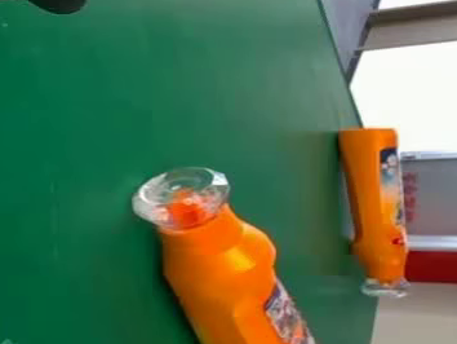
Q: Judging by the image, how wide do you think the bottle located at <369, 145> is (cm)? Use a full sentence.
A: The estimated width of the bottle located at <369, 145> is 5.6cm.
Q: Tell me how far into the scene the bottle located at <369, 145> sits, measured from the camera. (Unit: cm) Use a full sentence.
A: Along the camera's viewing axis, the bottle located at <369, 145> is 59.0cm out.
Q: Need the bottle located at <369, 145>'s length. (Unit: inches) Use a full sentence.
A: Physically, the bottle located at <369, 145> is about 7.2in in length.
